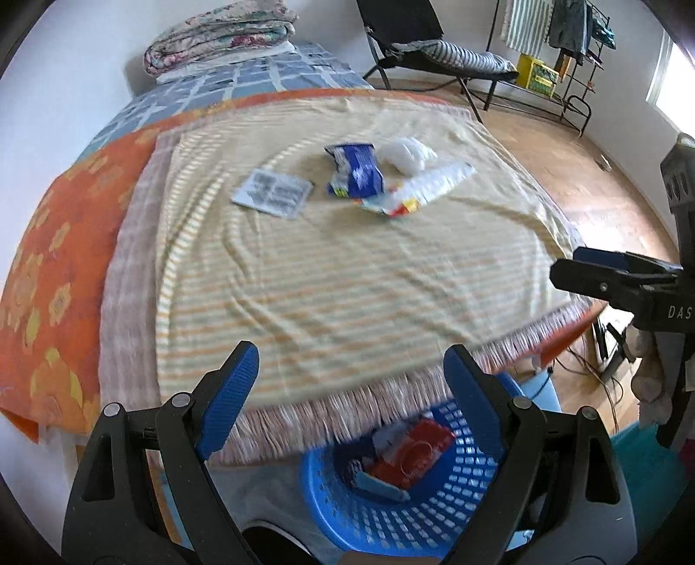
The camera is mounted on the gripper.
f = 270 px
What depth would a depth sensor at the camera report for the blue wrapper at (x=356, y=170) in cm? Approx. 28.3cm.
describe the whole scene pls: A table covered with layered cloths, the top one cream and striped, has a few packets and a crumpled white item on it. Behind it are a bed with folded bedding, a black folding chair and a rack with clothes. Black gripper jaws with blue pads are in the foreground, above a blue plastic basket.
I'm trying to figure out how much farther back the grey flat packet at (x=273, y=192) is than the striped blanket at (x=347, y=270). Any idea in cm? Approx. 4.4cm.
depth of the crumpled white bag at (x=406, y=153)
Use cm. Approx. 30.0cm.
Would you say the spot at (x=277, y=494) or the spot at (x=286, y=322) is farther from the camera? The spot at (x=277, y=494).
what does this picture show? A gripper's view of a cloth-covered table with a few small packets on it, in a room with a bed and a chair.
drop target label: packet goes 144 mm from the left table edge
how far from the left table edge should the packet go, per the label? The label says 144 mm.
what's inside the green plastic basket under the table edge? The basket is blue, not green, and it has a red item and some other things in it.
